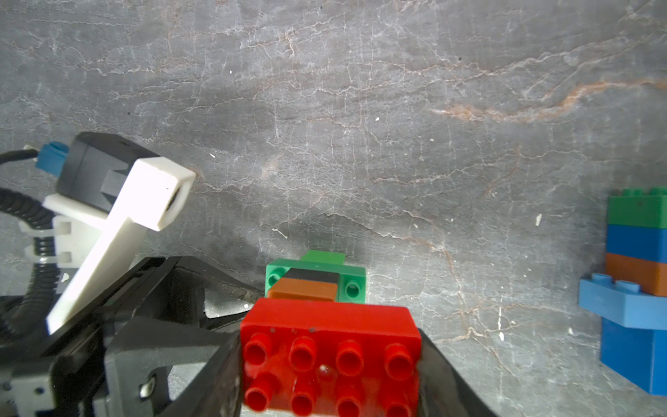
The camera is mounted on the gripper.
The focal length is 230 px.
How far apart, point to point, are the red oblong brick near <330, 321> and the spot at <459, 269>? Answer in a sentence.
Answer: The red oblong brick near <330, 321> and the spot at <459, 269> are 5.8 inches apart.
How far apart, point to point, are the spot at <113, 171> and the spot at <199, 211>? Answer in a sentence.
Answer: The spot at <113, 171> and the spot at <199, 211> are 4.3 inches apart.
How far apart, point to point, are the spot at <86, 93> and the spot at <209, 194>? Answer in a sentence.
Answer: The spot at <86, 93> and the spot at <209, 194> are 6.4 inches apart.
